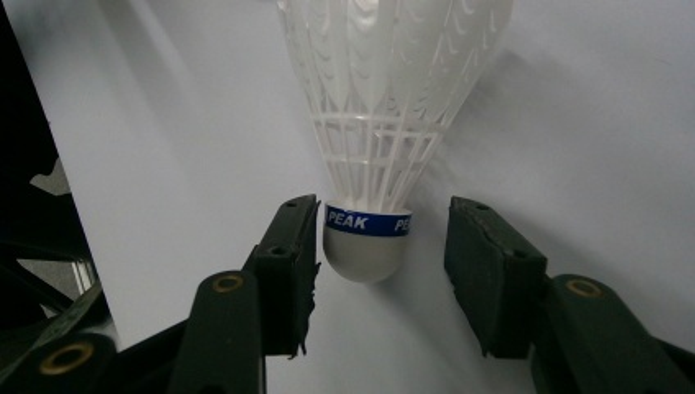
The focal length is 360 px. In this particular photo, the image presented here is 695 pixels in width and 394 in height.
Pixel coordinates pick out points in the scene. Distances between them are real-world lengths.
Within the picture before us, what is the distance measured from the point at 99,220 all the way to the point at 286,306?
0.170 meters

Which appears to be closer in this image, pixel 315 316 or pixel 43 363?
pixel 43 363

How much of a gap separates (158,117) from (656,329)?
0.216 m

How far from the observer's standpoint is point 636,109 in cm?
9.8

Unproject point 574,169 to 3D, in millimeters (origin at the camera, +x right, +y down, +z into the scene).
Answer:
(65, -8, 101)

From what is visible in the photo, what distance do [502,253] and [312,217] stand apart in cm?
4.6

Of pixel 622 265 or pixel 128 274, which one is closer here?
pixel 622 265

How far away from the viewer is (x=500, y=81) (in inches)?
4.55

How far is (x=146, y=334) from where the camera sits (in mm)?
157

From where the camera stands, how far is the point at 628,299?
90 mm

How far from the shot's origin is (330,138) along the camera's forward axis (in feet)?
0.273

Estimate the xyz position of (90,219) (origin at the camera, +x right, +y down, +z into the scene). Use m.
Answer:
(-0.139, 0.012, 0.192)

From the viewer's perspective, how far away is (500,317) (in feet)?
0.223

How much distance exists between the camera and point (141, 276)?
16.7cm

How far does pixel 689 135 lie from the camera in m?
0.092

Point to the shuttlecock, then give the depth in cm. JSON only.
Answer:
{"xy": [394, 91], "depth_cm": 7.6}

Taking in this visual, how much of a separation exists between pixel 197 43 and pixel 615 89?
0.185m

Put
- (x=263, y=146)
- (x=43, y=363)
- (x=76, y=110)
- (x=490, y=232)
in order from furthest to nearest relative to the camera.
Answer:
1. (x=76, y=110)
2. (x=263, y=146)
3. (x=490, y=232)
4. (x=43, y=363)
